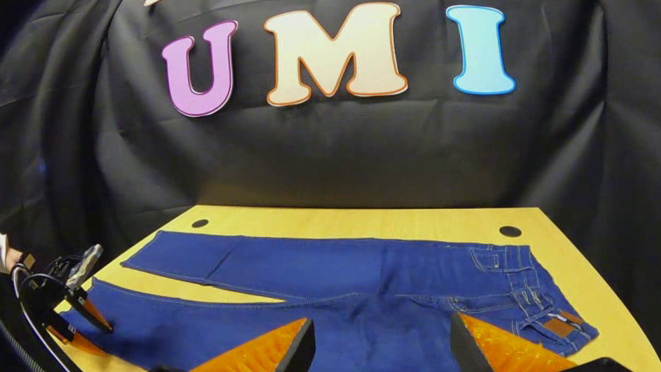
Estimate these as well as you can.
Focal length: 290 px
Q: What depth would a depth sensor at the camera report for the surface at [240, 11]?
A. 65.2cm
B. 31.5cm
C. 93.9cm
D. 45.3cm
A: A. 65.2cm
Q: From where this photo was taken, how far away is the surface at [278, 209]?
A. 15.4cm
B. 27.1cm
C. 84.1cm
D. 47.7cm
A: C. 84.1cm
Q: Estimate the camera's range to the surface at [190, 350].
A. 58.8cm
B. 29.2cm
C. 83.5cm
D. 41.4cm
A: B. 29.2cm
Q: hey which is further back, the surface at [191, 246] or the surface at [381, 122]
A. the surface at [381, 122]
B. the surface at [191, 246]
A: A. the surface at [381, 122]
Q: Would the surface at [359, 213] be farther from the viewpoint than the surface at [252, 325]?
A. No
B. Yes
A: B. Yes
